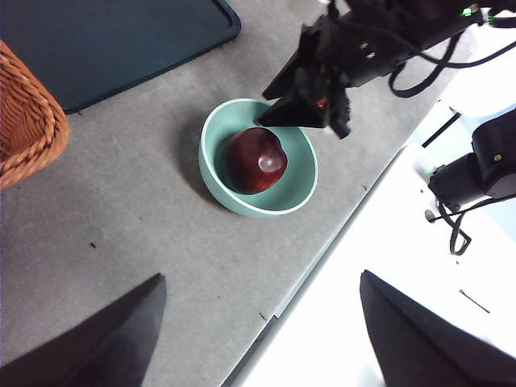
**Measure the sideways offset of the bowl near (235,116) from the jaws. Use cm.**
3.0 left

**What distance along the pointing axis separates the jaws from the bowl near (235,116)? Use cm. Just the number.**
26.8

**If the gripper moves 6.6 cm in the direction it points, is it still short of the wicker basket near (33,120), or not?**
Yes

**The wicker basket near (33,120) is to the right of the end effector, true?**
No

